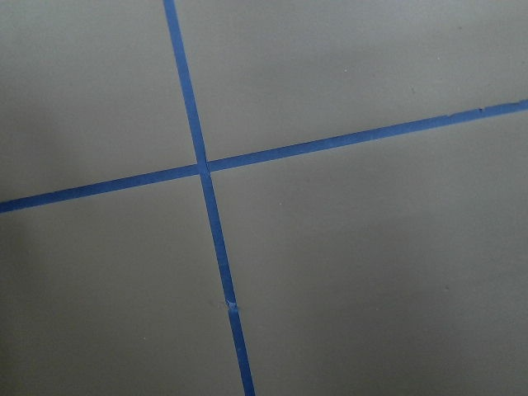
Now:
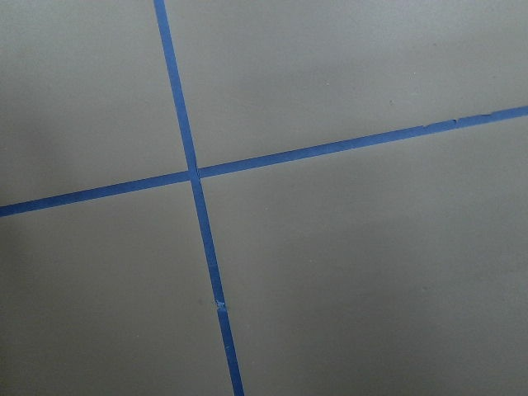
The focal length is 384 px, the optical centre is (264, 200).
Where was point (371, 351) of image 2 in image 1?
[390, 354]
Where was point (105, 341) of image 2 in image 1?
[111, 343]
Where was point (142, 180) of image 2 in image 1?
[148, 174]
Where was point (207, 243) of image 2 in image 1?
[217, 241]
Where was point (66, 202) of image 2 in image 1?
[69, 198]
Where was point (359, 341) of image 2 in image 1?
[377, 342]
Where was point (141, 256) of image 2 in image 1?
[148, 254]
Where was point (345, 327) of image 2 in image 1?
[362, 328]
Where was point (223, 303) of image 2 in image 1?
[234, 303]
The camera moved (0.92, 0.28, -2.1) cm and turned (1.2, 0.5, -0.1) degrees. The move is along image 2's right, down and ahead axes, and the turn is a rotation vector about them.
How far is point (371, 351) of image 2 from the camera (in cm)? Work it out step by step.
In image 1: (390, 354)
Lens distortion: small
With the camera's turn undone = (390, 354) rotated by (-1.2, -0.5, 0.1) degrees = (387, 363)
Shift in x = 387 − 371 = 16 px
Pixels from centre = 387 − 264 = 123 px
Depth = (focal length × move right − pixels from centre × move ahead) ÷ shift = (384 × 0.92 − 123 × (-2.1)) ÷ 16 = (353.28 − (-258.3)) ÷ 16 = 611.58 ÷ 16 = 38.2 cm
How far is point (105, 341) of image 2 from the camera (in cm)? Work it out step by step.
In image 1: (111, 343)
Lens distortion: small
With the camera's turn undone = (111, 343) rotated by (-1.2, -0.5, 0.1) degrees = (106, 352)
Shift in y = 352 − 341 = 11 px
Pixels from centre = 352 − 200 = 152 px
Depth = (focal length × move down − pixels from centre × move ahead) ÷ shift = (384 × 0.28 − 152 × (-2.1)) ÷ 11 = (107.52 − (-319.2)) ÷ 11 = 426.72 ÷ 11 = 38.8 cm
